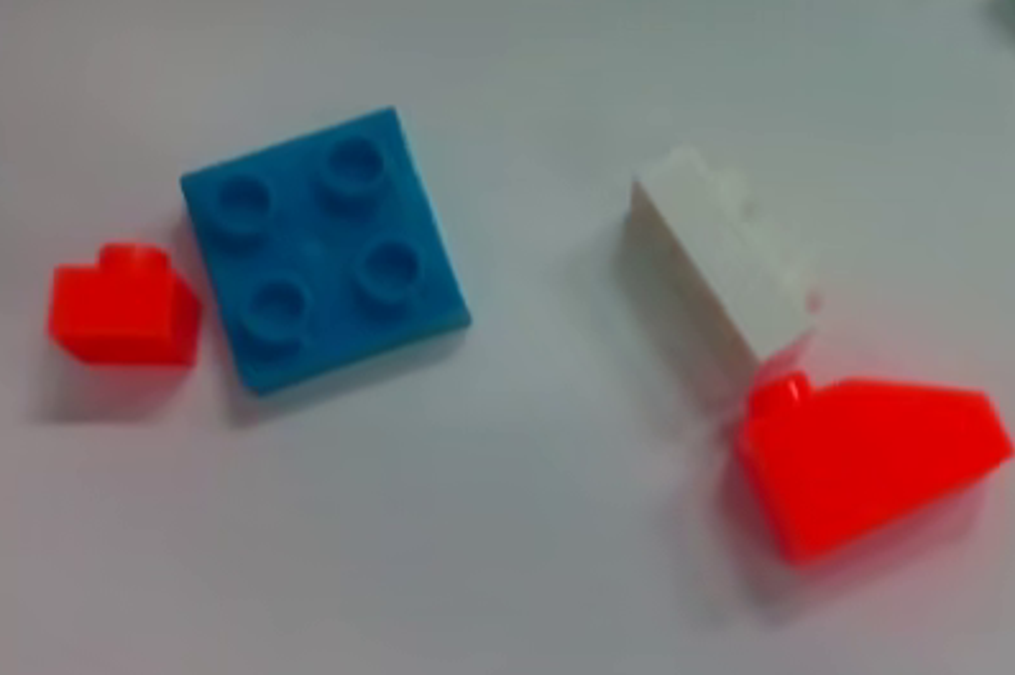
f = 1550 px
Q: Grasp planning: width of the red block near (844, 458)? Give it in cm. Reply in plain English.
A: The breadth of the red block near (844, 458) is about 1.9 cm.
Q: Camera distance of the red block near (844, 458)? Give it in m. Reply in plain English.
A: Relative to the camera, the red block near (844, 458) sits at a depth of 0.201 m.
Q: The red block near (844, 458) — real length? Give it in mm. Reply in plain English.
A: The true length of the red block near (844, 458), not its pixel size, is 31 mm.
